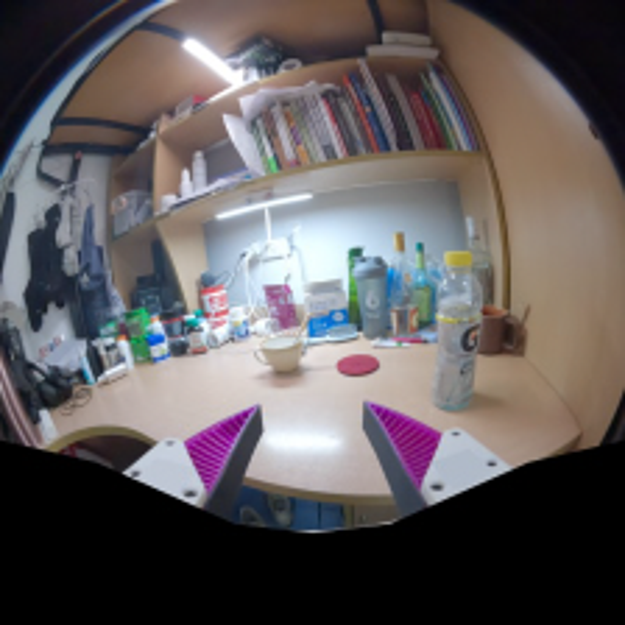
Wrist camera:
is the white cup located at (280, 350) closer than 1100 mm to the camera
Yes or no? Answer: Yes.
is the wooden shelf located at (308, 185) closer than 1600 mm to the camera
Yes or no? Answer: Yes.
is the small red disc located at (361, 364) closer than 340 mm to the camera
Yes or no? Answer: No.
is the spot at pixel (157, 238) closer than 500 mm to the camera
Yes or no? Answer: No.
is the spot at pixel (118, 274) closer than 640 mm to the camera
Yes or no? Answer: No.
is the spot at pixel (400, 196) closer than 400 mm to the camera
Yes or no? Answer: No.
